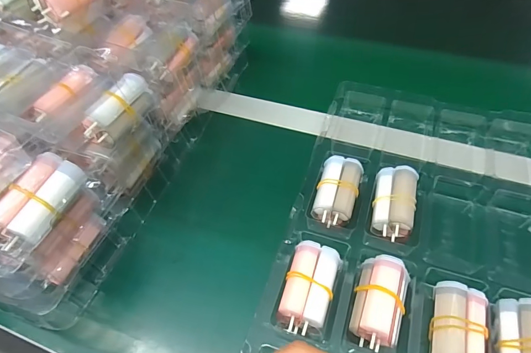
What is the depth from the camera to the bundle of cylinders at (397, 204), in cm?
32.1
